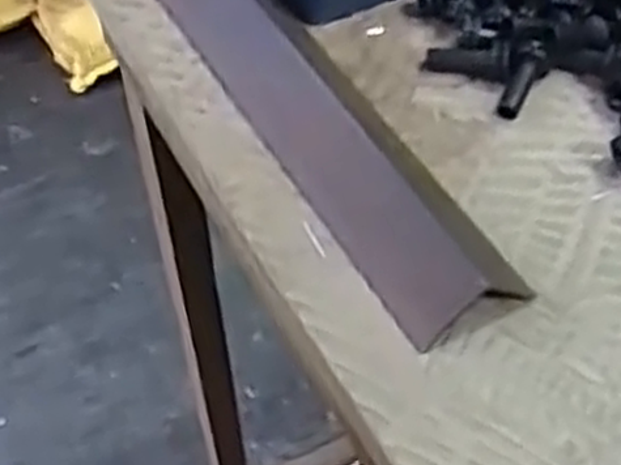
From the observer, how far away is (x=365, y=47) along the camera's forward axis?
1.484 ft

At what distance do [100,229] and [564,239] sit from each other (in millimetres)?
1165

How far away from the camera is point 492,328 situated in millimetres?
353

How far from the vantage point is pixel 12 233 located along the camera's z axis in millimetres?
1502

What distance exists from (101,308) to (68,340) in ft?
0.21

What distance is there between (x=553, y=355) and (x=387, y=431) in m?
0.07

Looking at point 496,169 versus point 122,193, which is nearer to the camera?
point 496,169

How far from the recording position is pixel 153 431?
4.165ft

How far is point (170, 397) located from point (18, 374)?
0.20 metres

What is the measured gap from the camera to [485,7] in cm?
44.5

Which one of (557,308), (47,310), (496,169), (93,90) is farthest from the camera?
(93,90)

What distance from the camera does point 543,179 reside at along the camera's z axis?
0.40m

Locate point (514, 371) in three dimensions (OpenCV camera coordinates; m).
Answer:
(0.072, 0.049, 0.341)

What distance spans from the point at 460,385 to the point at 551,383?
0.105 ft

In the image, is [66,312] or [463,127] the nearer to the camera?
[463,127]

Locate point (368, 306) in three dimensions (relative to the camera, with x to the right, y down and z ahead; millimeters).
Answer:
(21, 27, 357)

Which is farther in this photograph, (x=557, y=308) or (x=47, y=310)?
(x=47, y=310)

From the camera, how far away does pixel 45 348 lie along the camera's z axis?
4.343ft

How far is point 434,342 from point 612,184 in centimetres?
11.4

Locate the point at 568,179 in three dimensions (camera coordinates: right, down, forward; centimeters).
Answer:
(10.8, -2.2, 40.1)

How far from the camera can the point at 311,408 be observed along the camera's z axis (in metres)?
1.25

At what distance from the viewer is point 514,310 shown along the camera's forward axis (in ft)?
1.17

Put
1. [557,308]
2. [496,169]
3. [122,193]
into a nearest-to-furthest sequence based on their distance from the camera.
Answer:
1. [557,308]
2. [496,169]
3. [122,193]
